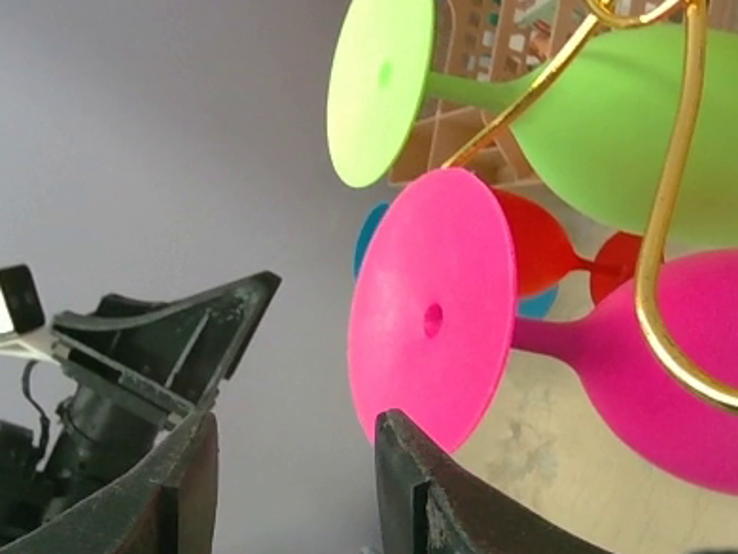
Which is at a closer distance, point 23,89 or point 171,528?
point 171,528

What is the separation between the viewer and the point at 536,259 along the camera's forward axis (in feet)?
1.72

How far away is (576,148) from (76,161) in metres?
0.59

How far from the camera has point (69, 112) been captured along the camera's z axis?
0.73 meters

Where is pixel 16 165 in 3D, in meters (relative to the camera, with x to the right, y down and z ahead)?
(-0.346, -0.110, 0.709)

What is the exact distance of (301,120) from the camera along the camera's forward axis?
833 millimetres

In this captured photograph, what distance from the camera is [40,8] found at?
714 millimetres

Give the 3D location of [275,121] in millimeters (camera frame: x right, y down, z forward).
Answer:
(-103, -168, 820)

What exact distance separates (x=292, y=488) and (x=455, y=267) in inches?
28.14

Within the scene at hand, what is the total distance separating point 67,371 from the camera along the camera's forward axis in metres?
0.42

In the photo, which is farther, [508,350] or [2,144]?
[2,144]

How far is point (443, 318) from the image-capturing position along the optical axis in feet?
0.61

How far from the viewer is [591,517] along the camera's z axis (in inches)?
23.25

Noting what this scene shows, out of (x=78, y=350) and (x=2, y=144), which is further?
(x=2, y=144)

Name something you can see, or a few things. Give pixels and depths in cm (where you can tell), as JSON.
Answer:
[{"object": "pink foot disc", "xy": [432, 322], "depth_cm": 19.5}, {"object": "gold wire", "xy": [682, 161]}]

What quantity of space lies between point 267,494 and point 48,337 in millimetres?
467

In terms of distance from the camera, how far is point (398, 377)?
7.85 inches

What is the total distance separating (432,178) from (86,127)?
631 mm
